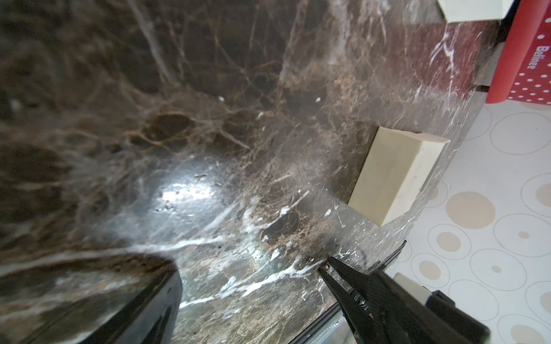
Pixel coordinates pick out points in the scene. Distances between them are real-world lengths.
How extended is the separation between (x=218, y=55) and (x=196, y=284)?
110mm

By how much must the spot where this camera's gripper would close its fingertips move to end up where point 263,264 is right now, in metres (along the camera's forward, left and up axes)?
(0.051, 0.007, -0.015)

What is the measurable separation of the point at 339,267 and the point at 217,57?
230 millimetres

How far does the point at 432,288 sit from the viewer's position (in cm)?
65.3

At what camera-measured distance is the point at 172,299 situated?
0.290 feet

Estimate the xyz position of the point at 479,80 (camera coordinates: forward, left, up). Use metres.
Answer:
(0.361, -0.389, 0.161)

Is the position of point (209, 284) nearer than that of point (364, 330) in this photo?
Yes

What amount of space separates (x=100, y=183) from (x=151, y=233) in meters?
0.028

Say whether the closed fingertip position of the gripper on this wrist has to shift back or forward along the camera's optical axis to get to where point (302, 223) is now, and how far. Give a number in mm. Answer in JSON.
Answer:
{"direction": "forward", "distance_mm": 63}

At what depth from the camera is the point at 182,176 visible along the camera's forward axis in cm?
7.9

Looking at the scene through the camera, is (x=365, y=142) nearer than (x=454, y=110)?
Yes

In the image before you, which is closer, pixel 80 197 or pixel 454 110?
pixel 80 197

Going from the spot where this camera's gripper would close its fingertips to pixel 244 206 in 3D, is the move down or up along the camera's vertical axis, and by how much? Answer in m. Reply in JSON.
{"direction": "up", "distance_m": 0.032}

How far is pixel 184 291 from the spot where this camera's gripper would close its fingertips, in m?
0.051

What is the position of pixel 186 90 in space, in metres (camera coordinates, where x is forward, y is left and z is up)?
(0.067, 0.030, 0.027)

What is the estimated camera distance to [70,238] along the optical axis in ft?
0.208

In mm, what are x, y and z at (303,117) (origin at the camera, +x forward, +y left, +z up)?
(109, -17, 29)

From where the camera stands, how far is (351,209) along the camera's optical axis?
216 mm

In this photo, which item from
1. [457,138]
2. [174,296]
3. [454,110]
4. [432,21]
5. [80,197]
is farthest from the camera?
[457,138]

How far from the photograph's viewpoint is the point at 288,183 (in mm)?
125

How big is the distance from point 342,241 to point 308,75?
0.673ft

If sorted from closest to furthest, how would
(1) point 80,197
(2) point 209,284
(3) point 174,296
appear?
(1) point 80,197 < (3) point 174,296 < (2) point 209,284

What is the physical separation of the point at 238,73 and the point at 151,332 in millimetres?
105

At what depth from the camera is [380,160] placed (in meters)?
0.174

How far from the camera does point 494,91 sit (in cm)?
37.0

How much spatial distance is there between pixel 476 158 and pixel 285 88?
0.770 meters

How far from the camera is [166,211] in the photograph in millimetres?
81
